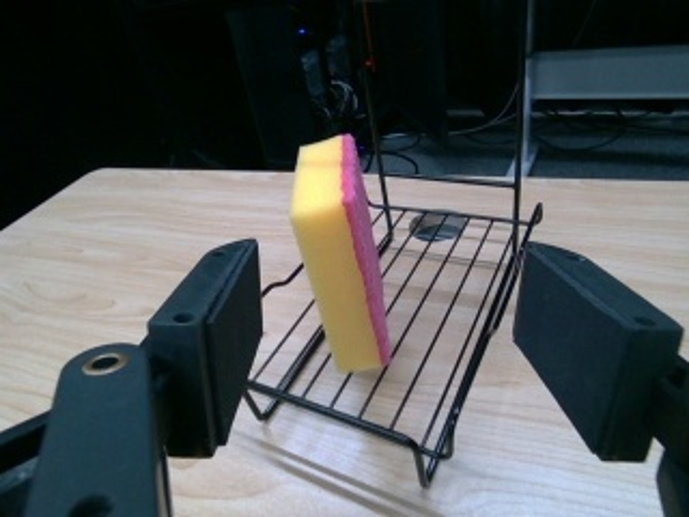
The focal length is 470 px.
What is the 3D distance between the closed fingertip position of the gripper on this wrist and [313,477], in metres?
0.183

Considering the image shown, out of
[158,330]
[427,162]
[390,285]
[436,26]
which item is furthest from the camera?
[427,162]

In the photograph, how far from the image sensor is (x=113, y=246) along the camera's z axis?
504 millimetres

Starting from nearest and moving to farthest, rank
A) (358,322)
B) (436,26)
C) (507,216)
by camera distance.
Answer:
(358,322) < (507,216) < (436,26)

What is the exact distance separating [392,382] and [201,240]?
0.271 m

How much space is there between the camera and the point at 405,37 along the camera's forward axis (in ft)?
5.035

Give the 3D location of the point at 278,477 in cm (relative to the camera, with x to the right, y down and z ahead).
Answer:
(-3.6, 12.1, 25.8)

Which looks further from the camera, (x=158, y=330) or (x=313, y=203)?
(x=313, y=203)

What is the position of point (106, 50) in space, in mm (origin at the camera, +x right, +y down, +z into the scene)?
(-670, -587, 1319)

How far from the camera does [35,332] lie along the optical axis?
1.368ft

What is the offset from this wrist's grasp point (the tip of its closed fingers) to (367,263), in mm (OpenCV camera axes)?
(0, -4, 106)

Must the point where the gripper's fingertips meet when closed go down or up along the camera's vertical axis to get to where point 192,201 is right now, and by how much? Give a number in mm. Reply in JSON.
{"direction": "up", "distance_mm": 73}

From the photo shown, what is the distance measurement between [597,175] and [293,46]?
105.6cm

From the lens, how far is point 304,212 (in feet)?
0.658

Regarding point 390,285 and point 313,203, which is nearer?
point 313,203

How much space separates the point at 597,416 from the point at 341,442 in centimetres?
21.3

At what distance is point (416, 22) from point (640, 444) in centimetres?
159.8

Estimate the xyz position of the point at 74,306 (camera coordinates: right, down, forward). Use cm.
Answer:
(-24.9, 4.5, 43.2)

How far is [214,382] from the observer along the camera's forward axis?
0.071m

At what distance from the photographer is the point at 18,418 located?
340 millimetres

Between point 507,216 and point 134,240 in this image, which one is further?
point 134,240

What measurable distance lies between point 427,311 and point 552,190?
180 millimetres

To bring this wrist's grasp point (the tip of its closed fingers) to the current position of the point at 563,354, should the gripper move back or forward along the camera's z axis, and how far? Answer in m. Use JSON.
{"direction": "back", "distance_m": 0.029}

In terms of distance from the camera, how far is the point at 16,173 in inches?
44.57

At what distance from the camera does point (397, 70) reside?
1657 mm

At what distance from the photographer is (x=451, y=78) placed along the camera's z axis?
190.4cm

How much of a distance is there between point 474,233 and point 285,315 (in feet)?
0.556
